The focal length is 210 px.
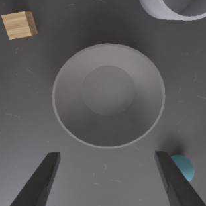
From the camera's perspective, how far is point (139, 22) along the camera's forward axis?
24.9cm

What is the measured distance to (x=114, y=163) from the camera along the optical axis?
330 millimetres

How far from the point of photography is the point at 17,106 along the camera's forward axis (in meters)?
0.290

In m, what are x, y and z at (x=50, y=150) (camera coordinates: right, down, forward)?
(-0.079, 0.071, 0.318)

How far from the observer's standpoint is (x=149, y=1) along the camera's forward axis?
0.198 meters

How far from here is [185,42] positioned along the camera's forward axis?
258mm

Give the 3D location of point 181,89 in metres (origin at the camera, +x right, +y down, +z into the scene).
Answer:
(0.109, -0.018, 0.282)

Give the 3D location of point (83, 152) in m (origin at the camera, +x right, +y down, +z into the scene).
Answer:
(-0.029, 0.076, 0.321)

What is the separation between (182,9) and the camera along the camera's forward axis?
0.240m

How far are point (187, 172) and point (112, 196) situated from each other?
139 mm

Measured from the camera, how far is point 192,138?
1.026ft

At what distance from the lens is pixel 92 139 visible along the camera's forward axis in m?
0.275

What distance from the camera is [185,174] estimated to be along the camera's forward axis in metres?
0.287
